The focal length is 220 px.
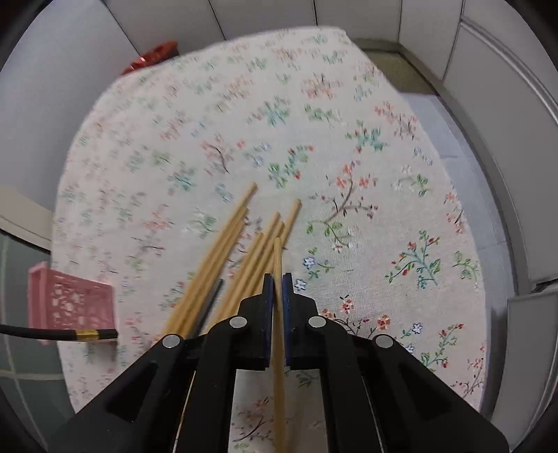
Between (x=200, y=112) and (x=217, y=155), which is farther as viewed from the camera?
(x=200, y=112)

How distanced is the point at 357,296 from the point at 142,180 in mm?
270

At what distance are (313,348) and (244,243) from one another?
0.402 ft

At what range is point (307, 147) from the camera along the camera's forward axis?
7.78 inches

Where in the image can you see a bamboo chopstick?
(278,265)

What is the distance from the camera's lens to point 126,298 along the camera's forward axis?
0.183m

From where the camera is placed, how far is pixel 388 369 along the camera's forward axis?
1.87 inches

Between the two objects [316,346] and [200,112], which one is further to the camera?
[200,112]

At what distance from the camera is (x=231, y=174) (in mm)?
204

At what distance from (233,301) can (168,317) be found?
0.244 ft

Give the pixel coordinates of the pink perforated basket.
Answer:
(69, 303)

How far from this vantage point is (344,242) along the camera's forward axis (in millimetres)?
161

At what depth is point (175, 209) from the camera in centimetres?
20.4

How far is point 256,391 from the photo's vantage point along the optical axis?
134 mm

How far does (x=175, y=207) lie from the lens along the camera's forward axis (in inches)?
8.09

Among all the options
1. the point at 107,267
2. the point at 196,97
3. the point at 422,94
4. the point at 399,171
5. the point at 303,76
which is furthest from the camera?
the point at 422,94

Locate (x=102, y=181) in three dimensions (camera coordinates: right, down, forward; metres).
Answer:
(-0.285, -0.074, 0.253)

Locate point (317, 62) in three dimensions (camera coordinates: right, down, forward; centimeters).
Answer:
(5.7, -24.0, 24.2)

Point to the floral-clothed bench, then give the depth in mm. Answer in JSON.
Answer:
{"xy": [348, 139], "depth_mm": 192}

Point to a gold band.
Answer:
(88,335)
